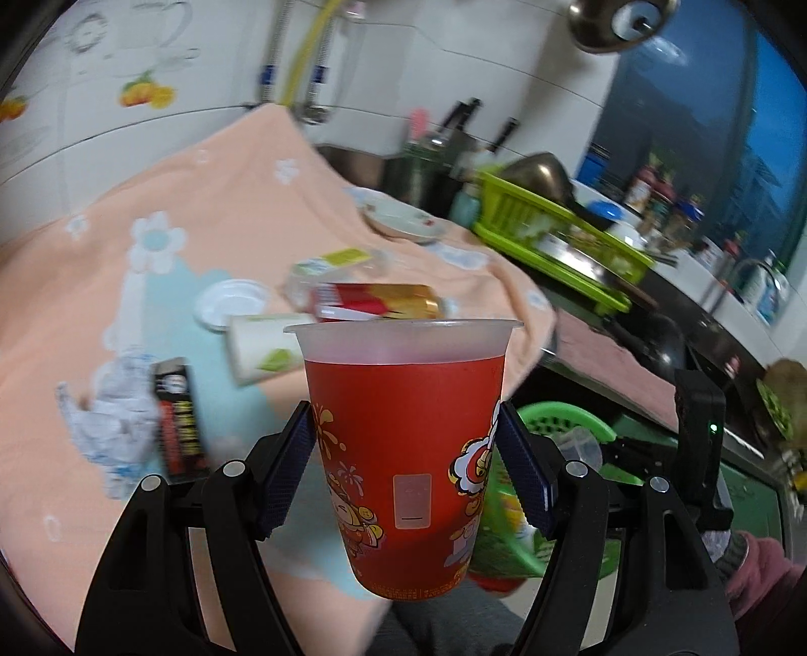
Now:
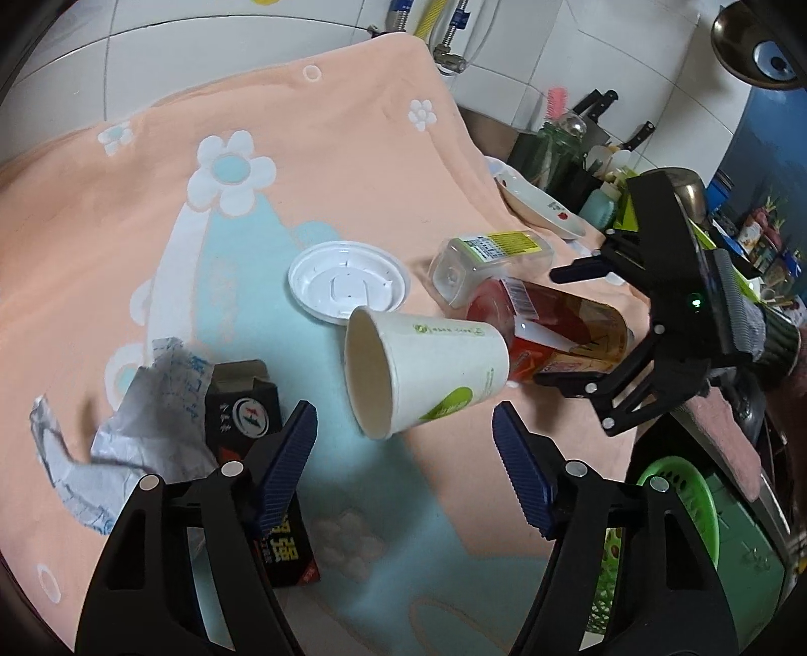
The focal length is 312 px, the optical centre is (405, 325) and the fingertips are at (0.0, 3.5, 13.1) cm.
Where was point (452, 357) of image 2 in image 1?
[271, 332]
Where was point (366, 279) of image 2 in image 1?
[245, 301]
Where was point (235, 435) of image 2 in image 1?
[166, 393]
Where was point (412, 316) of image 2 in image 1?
[261, 316]
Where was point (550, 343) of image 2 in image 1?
[350, 318]
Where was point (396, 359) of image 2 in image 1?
[237, 336]
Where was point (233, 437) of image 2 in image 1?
[165, 394]
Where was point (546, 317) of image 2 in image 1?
[350, 302]
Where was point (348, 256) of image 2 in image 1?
[233, 289]
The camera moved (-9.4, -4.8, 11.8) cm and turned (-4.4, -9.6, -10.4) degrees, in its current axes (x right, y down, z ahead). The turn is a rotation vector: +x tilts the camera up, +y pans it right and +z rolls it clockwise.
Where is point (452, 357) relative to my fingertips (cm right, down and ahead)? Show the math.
Match in image 1: (271, 332)
Lens distortion: too large to triangulate
Depth ~ 15.8 cm
Right of the camera = (x - centre x) * depth / focal length = (452 - 405) * 15.8 / 312 = 2.4 cm
Down from the camera = (y - centre y) * depth / focal length = (357 - 325) * 15.8 / 312 = 1.6 cm
From the fingertips = (right, down, depth) - fingertips = (2.4, 1.6, 15.8) - (0.0, 3.5, 13.1) = (2.4, -1.9, 2.7) cm
Is that point where the fingertips would close? no
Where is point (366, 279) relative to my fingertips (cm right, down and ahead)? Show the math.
Match in image 1: (245, 301)
Lens distortion: too large to triangulate
Depth ~ 25.5 cm
Right of the camera = (x - centre x) * depth / focal length = (366 - 405) * 25.5 / 312 = -3.2 cm
Down from the camera = (y - centre y) * depth / focal length = (279 - 325) * 25.5 / 312 = -3.8 cm
From the fingertips = (right, down, depth) - fingertips = (-3.2, -3.8, 25.5) - (0.0, 3.5, 13.1) = (-3.2, -7.3, 12.4) cm
Is that point where the fingertips would close? no
